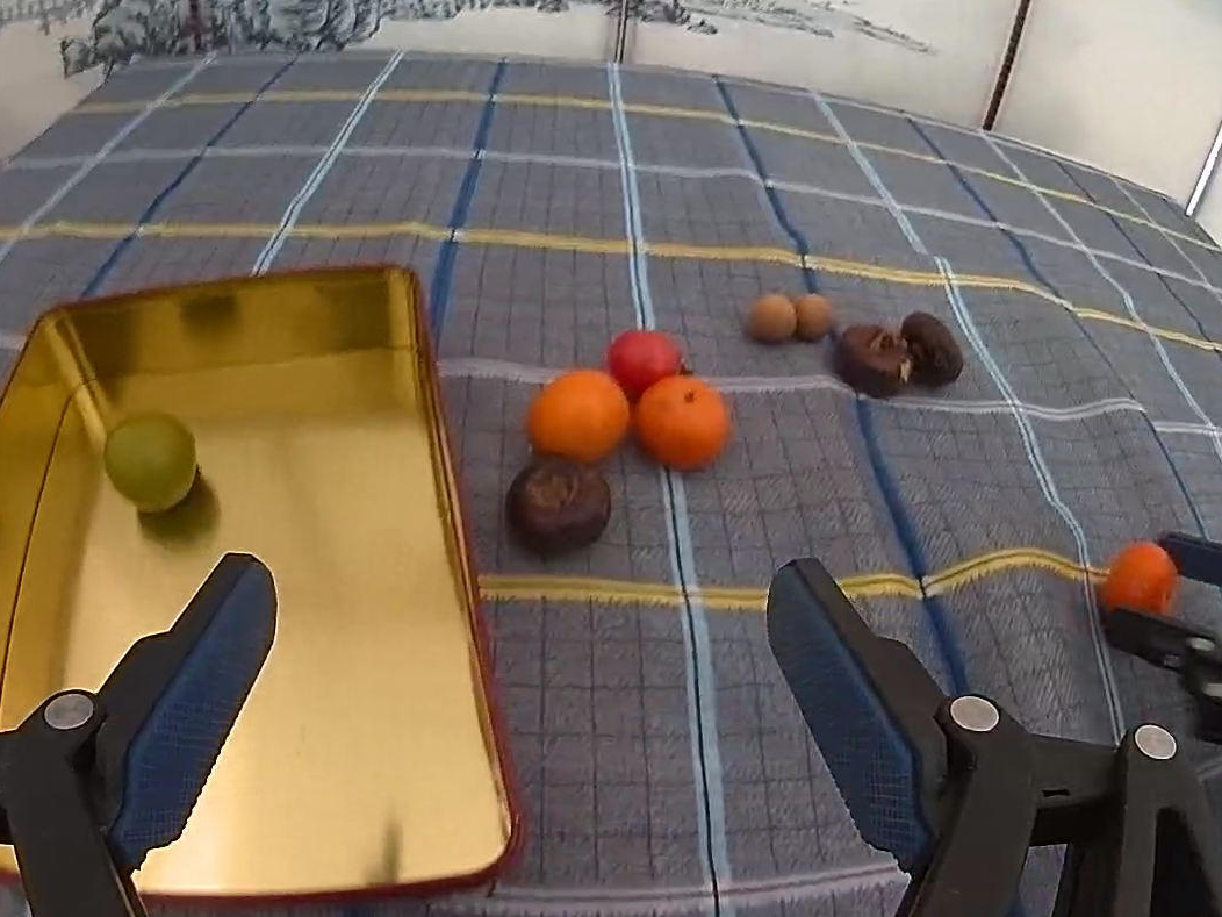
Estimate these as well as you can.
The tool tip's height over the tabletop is 11.0 cm.
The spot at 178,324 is 3.1 cm above the tabletop.
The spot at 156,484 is 2.2 cm above the tabletop.
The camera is 22.4 cm above the tabletop.
